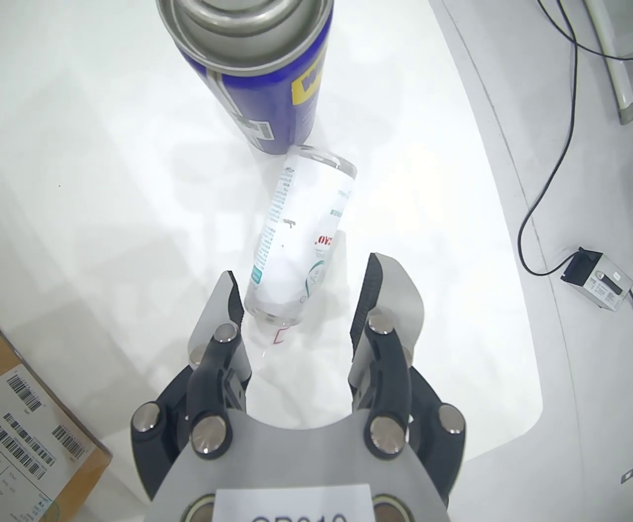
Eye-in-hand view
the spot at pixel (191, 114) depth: 5.5 inches
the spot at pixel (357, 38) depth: 5.1 inches
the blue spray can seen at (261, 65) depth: 2.2 inches
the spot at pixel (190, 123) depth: 5.5 inches
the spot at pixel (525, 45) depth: 24.8 inches
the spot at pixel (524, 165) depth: 27.6 inches
